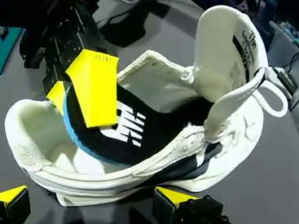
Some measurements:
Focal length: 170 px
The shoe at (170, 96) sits 161 mm from the camera.
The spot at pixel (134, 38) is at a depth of 347 mm.
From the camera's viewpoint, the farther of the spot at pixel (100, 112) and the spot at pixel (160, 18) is the spot at pixel (160, 18).
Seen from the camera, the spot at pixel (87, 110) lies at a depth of 82 mm.
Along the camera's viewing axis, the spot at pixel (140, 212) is 165 mm out.
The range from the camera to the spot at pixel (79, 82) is 84 mm.
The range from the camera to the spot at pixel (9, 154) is 174 mm.
